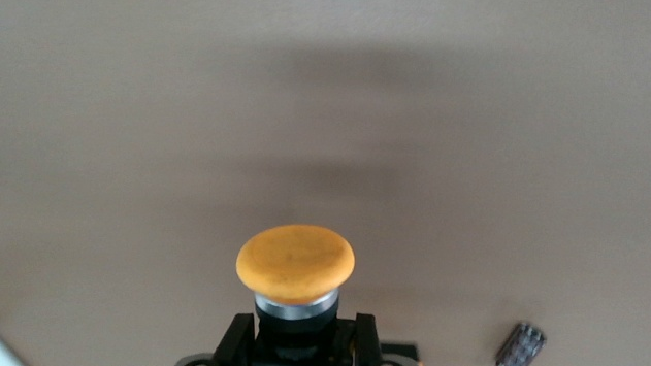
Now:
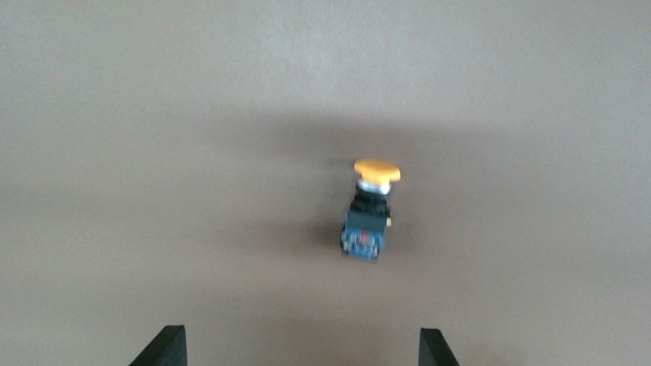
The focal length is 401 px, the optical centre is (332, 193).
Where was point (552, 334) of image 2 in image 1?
[571, 289]
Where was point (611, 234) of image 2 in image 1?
[628, 200]
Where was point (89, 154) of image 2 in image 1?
[148, 154]
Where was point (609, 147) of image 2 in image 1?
[629, 121]
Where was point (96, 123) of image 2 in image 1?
[152, 126]
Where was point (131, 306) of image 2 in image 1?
[196, 283]
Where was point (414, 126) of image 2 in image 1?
[445, 112]
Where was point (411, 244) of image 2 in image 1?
[443, 218]
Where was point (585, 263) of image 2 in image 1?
[603, 226]
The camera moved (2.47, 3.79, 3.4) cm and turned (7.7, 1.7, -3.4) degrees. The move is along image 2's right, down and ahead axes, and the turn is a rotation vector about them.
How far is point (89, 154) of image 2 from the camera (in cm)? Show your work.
Same point in image 1: (148, 154)
Lens distortion: small
Corrected for the turn = (148, 154) rotated by (-7.7, -1.7, 3.4) degrees = (136, 197)
Parallax in x = 136 - 89 = 47 px
Pixels from centre = 136 - 332 = -196 px
Depth = (focal length * move right - pixels from centre * move ahead) / parallax = (401 * 2.47 - (-196) * 3.4) / 47 = (990.47 - (-666.4)) / 47 = 1656.87 / 47 = 35.3 cm
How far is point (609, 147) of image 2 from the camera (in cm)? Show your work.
Same point in image 1: (629, 121)
Lens distortion: small
Corrected for the turn = (629, 121) rotated by (-7.7, -1.7, 3.4) degrees = (610, 193)
Parallax in y = 193 - 147 = 46 px
Pixels from centre = 193 - 193 = 0 px
Depth = (focal length * move down - pixels from centre * move ahead) / parallax = (401 * 3.79 - 0 * 3.4) / 46 = (1519.79 - 0) / 46 = 1519.79 / 46 = 33.0 cm
